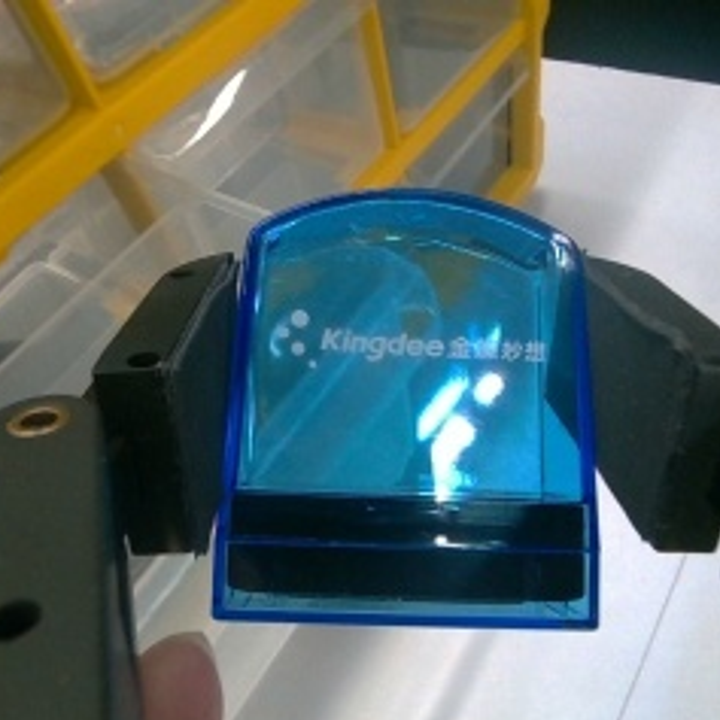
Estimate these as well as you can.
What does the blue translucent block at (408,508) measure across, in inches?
Around 2.1 in
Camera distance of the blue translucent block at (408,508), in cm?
Around 9.3 cm
